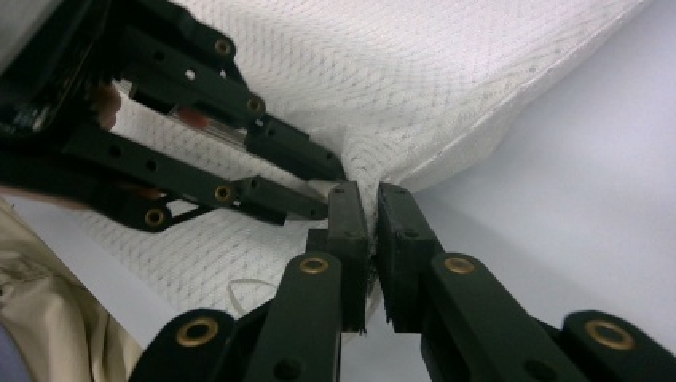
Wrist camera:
(1) Does the camera see the bag at pixel 415,81 from a shorter distance than the point at 324,159? Reply YES or NO.
Solution: NO.
(2) The point at 150,26 or the point at 672,102, farther from camera?
Solution: The point at 672,102.
(3) Camera-to-point at 601,155 range? (in inches) Roughly is fine.
Solution: 6 inches.
(4) distance from camera to the point at 211,193? (in inches) Roughly is fine.
Solution: 5 inches.
(5) Give me the range from the camera to the point at 504,276. (in inches) Roughly is fine.
Solution: 6 inches.
(6) For this image, is the point at 627,126 less than 4 inches away from the camera? Reply YES or NO.
Solution: NO.
